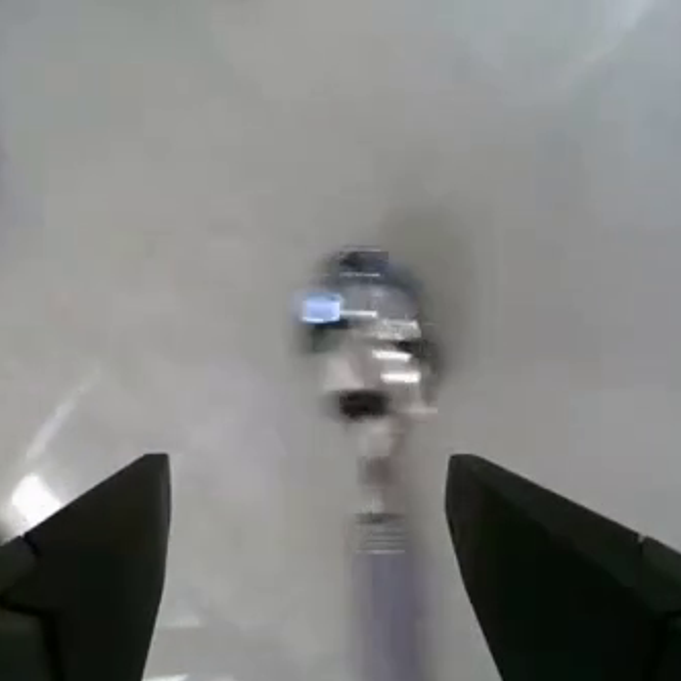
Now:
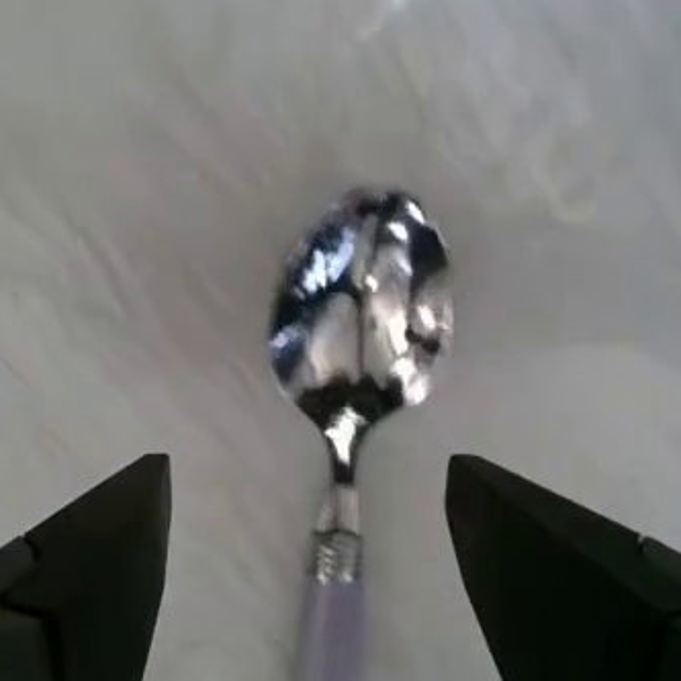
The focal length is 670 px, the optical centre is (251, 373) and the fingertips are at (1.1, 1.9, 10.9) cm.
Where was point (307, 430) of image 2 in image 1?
[340, 436]
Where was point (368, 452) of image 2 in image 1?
[401, 453]
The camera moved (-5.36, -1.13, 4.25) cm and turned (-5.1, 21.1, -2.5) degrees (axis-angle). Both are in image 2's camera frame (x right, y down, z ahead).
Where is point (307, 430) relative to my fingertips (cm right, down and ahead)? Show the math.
In image 1: (340, 436)
Lens distortion: small
Corrected for the turn = (340, 436) rotated by (5.1, -21.1, 2.5) degrees = (88, 375)
Shift in x = 88 - 307 = -219 px
Pixels from centre = 88 - 251 = -163 px
Depth = (focal length * move right - pixels from centre * move ahead) / shift = (670 * (-5.36) - (-163) * 4.25) / (-219) = (-3591.2 - (-692.75)) / (-219) = -2898.45 / (-219) = 13.2 cm
Right of the camera = (x - centre x) * depth / focal length = (307 - 251) * 13.2 / 670 = 1.1 cm
Down from the camera = (y - centre y) * depth / focal length = (430 - 373) * 13.2 / 670 = 1.1 cm
Offset = (right, down, depth) - fingertips = (1.1, 1.1, 13.2) - (1.1, 1.9, 10.9) = (0.0, -0.8, 2.3) cm
Between the fingers? no
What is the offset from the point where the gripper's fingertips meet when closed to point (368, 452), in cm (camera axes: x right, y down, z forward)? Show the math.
In image 1: (401, 453)
Lens distortion: small
Corrected for the turn = (401, 453) rotated by (5.1, -21.1, 2.5) degrees = (149, 393)
Shift in x = 149 - 368 = -219 px
Pixels from centre = 149 - 251 = -102 px
Depth = (focal length * move right - pixels from centre * move ahead) / shift = (670 * (-5.36) - (-102) * 4.25) / (-219) = (-3591.2 - (-433.5)) / (-219) = -3157.7 / (-219) = 14.4 cm
Right of the camera = (x - centre x) * depth / focal length = (368 - 251) * 14.4 / 670 = 2.5 cm
Down from the camera = (y - centre y) * depth / focal length = (452 - 373) * 14.4 / 670 = 1.7 cm
Offset = (right, down, depth) - fingertips = (2.5, 1.7, 14.4) - (1.1, 1.9, 10.9) = (1.4, -0.2, 3.5) cm
Between the fingers? no
